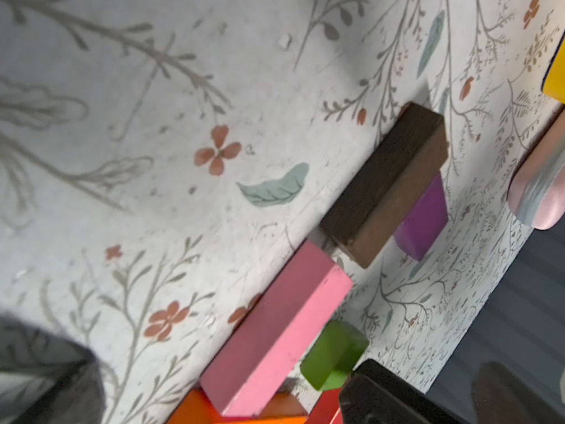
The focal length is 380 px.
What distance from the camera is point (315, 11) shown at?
0.296ft

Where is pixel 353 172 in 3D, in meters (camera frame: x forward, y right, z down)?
(0.141, 0.027, -0.015)

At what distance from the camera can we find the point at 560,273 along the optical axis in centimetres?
71.5

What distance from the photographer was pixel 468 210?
29.3 cm

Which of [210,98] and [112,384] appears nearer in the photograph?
[210,98]

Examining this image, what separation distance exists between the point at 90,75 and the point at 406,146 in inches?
4.36

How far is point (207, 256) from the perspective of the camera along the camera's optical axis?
0.110 metres

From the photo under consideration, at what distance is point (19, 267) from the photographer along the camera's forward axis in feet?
0.246

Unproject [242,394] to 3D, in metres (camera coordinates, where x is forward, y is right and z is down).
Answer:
(0.135, -0.013, 0.057)

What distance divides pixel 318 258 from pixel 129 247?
68mm

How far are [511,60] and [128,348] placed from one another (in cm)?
22.4

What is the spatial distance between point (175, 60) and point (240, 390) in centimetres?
10.4

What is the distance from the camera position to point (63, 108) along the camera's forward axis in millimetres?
65

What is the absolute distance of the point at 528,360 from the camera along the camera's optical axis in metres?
0.692

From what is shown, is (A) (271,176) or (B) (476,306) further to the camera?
(B) (476,306)

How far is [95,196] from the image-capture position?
0.077m

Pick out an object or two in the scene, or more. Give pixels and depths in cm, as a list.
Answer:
- pink block (278, 326): 13.6 cm

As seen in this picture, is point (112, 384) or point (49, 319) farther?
point (112, 384)
